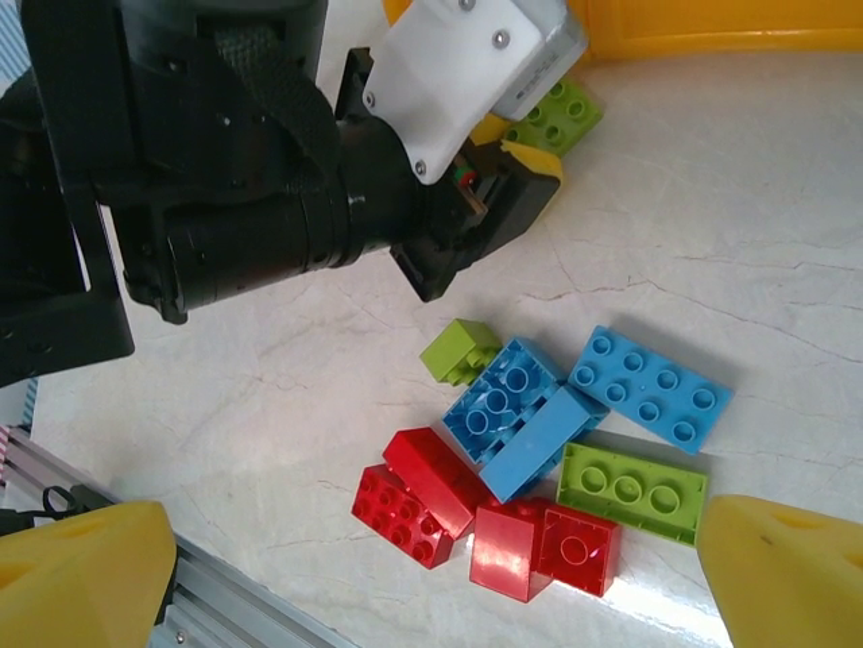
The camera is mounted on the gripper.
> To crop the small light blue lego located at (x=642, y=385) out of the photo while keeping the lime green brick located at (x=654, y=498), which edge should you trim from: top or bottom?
top
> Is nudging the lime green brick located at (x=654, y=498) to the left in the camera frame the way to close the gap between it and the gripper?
yes
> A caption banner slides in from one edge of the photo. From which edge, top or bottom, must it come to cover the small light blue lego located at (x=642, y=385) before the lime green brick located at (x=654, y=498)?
top
